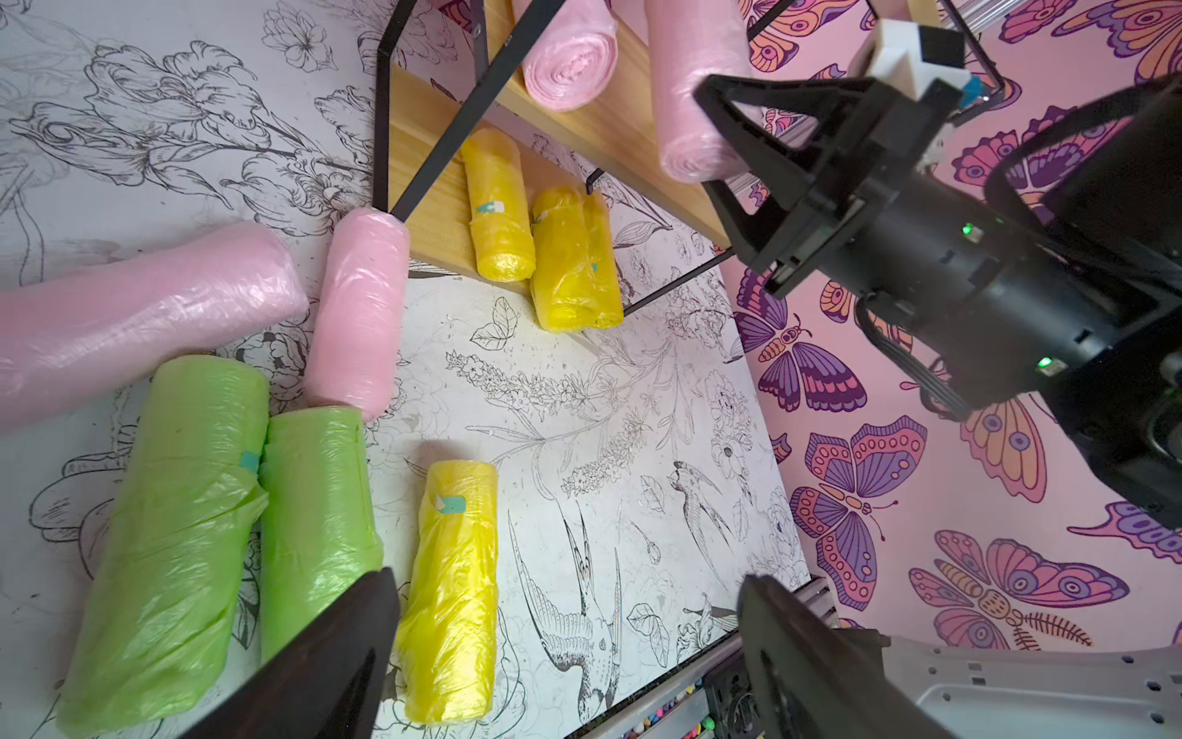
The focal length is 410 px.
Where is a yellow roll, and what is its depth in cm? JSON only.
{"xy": [445, 642], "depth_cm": 24.2}
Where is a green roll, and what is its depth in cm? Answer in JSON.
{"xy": [157, 619], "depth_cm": 16.4}
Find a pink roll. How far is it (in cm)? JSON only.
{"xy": [92, 327], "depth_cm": 18.4}
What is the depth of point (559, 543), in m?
0.366
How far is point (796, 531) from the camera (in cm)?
69.4
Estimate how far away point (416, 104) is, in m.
0.410
